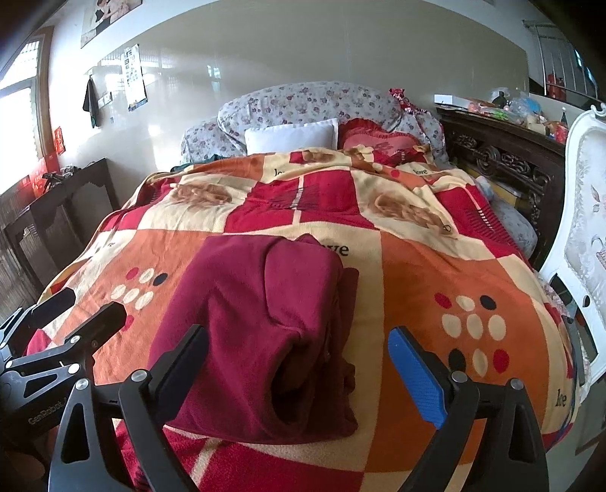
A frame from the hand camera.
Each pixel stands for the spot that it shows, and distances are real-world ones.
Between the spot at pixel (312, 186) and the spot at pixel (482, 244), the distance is 39.3 cm.
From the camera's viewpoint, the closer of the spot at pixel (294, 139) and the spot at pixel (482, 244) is the spot at pixel (482, 244).
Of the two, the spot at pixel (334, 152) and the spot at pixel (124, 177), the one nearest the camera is the spot at pixel (334, 152).
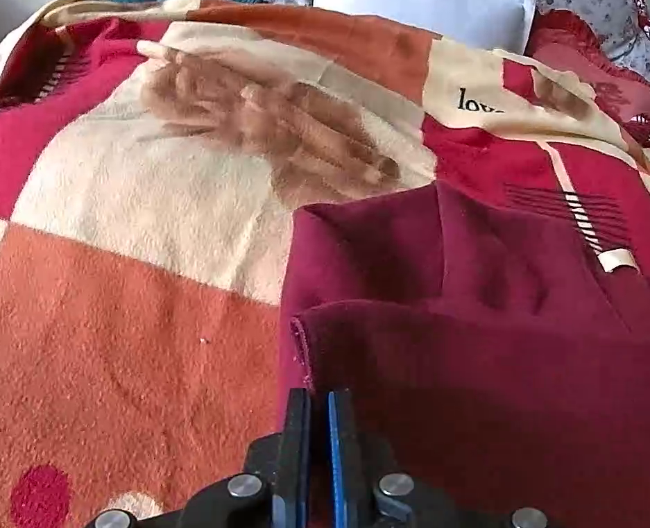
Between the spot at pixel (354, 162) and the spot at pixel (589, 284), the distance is 16.1 cm.
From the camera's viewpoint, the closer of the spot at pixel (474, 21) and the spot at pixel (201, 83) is the spot at pixel (201, 83).
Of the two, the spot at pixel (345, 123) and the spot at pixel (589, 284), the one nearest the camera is the spot at pixel (589, 284).
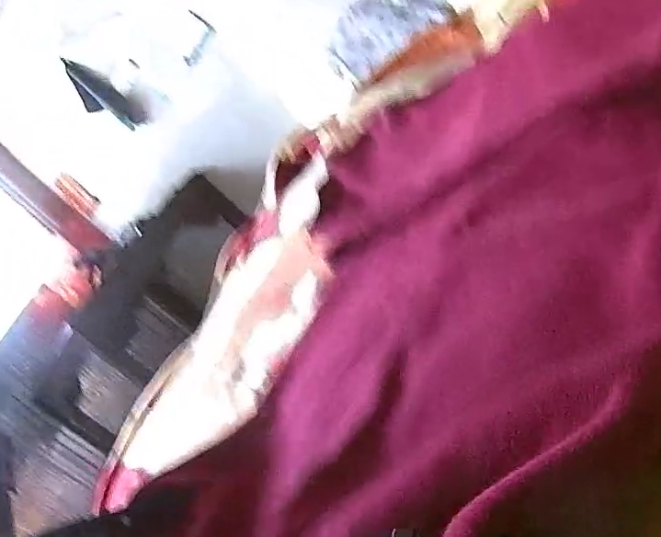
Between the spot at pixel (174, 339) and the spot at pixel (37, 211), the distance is 100.5 cm.
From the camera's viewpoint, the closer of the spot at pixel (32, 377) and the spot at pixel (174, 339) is the spot at pixel (32, 377).
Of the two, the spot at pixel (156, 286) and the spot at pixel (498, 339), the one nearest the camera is the spot at pixel (498, 339).
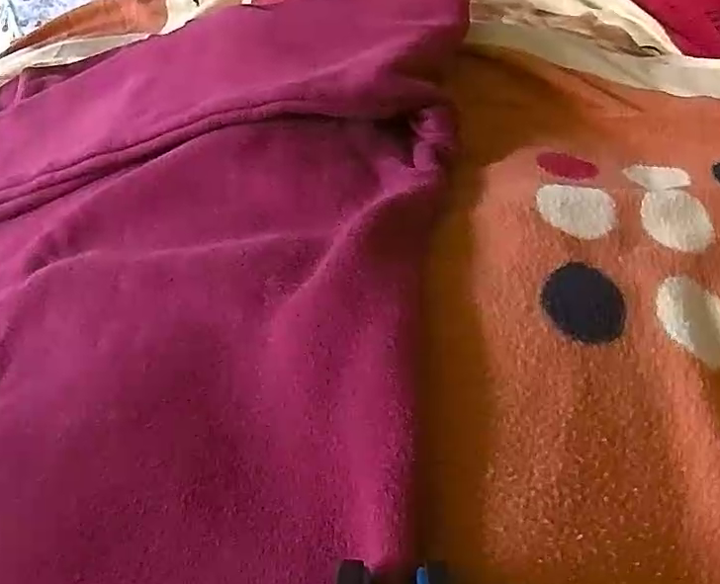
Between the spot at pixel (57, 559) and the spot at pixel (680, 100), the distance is 35.8 cm.
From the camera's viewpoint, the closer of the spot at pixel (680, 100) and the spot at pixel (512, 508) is the spot at pixel (512, 508).
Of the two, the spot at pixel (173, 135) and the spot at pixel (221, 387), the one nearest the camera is the spot at pixel (221, 387).
